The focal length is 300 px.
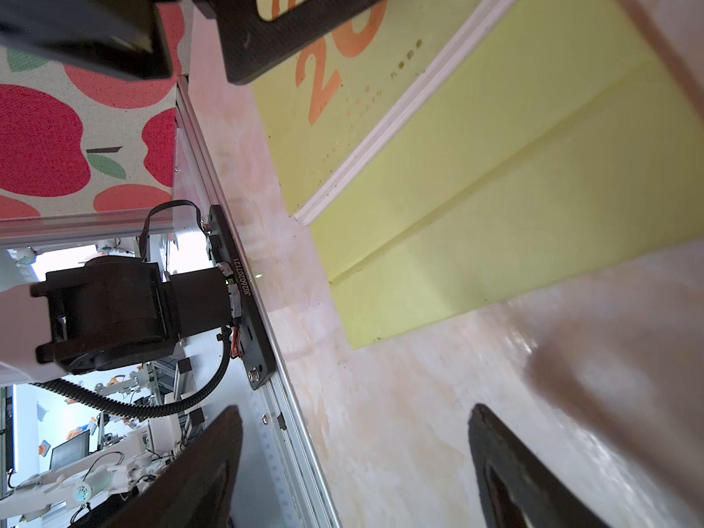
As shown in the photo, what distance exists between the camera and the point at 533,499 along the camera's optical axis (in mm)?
70

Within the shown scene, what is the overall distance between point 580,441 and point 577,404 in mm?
11

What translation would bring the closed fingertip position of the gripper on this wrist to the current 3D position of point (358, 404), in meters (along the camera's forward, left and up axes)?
(0.090, -0.003, -0.034)

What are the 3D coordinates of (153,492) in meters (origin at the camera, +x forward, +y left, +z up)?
(0.066, 0.043, -0.046)

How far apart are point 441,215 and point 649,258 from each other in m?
0.06

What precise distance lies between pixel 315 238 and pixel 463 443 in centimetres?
12.9

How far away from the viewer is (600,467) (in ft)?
0.30

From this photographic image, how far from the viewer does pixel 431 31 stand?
4.15 inches

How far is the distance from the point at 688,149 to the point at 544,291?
46mm

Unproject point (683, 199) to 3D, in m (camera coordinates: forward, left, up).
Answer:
(0.069, -0.077, 0.014)

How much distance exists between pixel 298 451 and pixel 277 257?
0.551 ft

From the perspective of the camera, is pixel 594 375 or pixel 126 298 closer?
pixel 594 375

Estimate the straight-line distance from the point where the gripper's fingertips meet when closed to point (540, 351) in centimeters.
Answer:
6.6

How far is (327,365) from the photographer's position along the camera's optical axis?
210 mm

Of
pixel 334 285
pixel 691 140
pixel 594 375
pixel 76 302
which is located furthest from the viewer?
pixel 76 302

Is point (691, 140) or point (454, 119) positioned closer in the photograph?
point (691, 140)

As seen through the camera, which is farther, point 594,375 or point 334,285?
point 334,285

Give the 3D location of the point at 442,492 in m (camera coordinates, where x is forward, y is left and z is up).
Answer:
(0.143, -0.043, -0.101)

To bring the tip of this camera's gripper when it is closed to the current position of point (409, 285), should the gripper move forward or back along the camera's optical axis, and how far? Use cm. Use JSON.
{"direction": "forward", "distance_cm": 4.1}

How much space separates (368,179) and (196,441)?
0.12 m

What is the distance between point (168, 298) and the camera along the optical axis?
10.99 inches

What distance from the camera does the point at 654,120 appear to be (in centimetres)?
6.9

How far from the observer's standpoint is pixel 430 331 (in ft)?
0.44

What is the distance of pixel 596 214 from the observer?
81 mm

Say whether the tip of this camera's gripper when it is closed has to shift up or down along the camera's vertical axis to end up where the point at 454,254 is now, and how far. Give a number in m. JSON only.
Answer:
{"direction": "up", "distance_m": 0.052}

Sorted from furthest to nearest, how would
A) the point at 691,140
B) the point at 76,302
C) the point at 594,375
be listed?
the point at 76,302, the point at 594,375, the point at 691,140

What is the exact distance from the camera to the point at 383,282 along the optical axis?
0.15m
